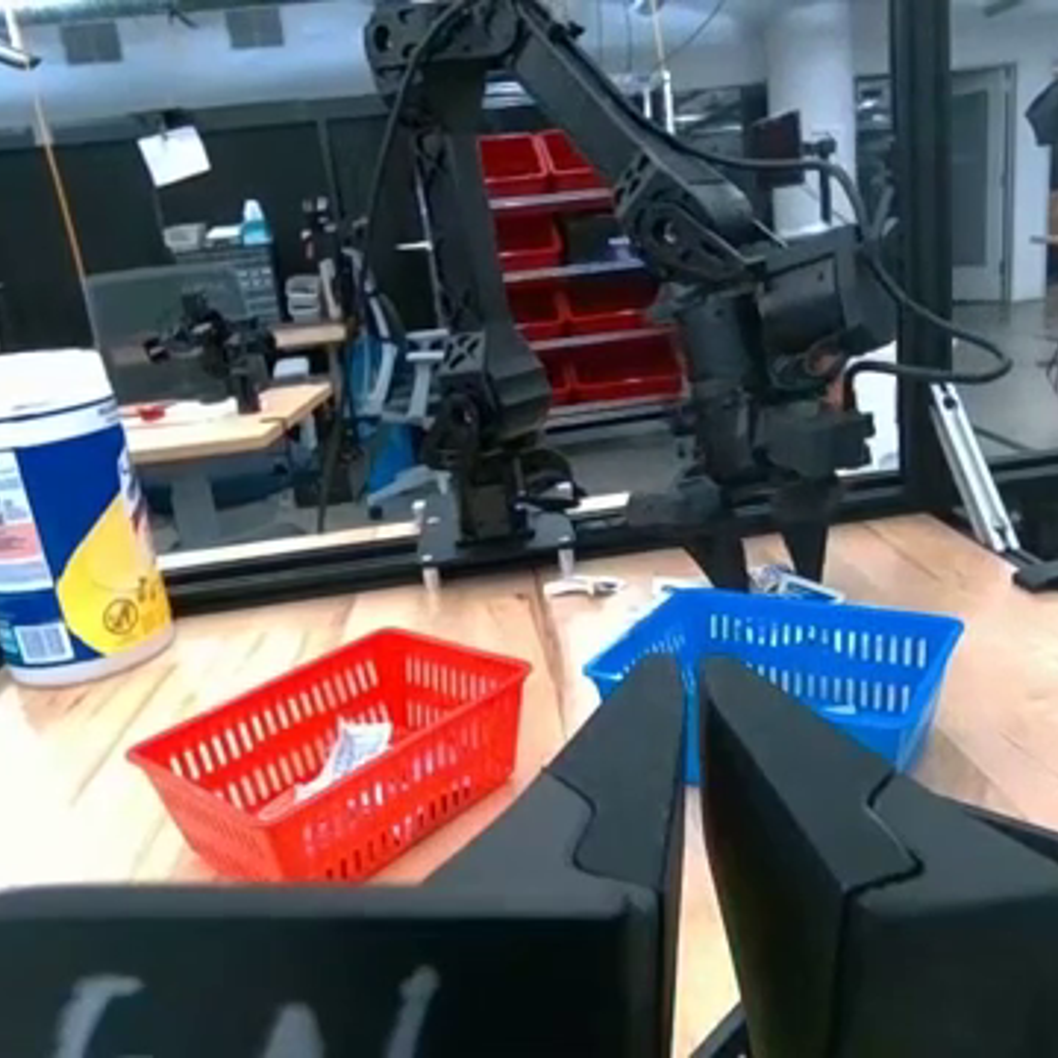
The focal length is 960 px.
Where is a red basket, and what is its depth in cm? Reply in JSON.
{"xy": [224, 765], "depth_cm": 44.6}
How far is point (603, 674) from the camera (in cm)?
44.5
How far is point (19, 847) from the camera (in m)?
0.464
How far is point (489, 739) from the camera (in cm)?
44.6
